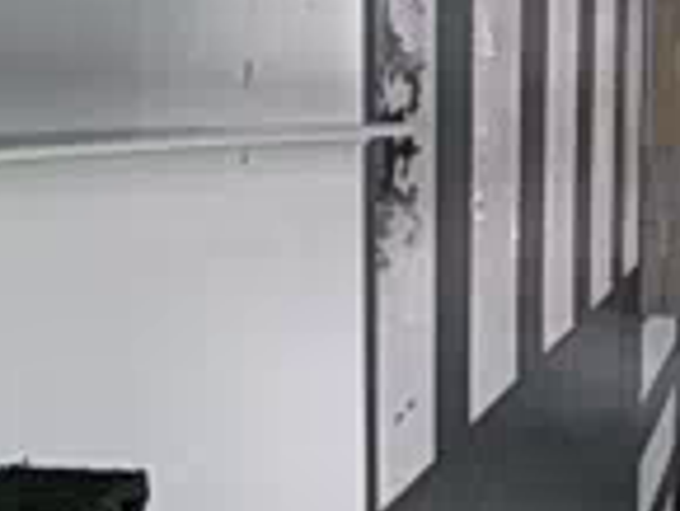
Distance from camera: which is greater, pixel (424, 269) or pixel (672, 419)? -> pixel (672, 419)
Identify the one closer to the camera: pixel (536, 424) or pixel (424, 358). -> pixel (424, 358)
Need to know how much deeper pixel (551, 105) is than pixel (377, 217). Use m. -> 1.53 meters
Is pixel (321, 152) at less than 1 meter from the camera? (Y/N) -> Y
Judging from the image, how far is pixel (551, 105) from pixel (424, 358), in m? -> 1.61 meters
